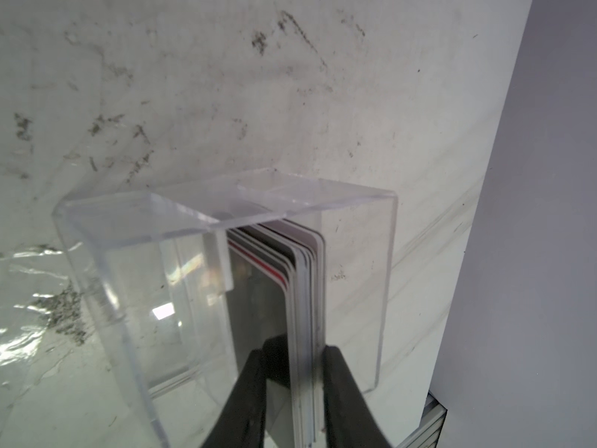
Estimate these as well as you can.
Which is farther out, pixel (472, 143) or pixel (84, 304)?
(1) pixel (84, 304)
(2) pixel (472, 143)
2
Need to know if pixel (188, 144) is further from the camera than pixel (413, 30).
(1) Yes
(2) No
2
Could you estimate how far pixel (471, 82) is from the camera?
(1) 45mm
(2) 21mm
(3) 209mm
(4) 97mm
3
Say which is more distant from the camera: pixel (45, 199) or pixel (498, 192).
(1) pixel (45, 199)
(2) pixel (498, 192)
2
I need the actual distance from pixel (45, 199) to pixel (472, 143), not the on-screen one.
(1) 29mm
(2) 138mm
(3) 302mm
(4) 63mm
3
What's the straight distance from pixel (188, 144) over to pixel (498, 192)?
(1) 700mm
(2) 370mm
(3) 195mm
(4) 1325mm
2
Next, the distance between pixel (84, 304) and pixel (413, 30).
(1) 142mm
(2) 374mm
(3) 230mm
3
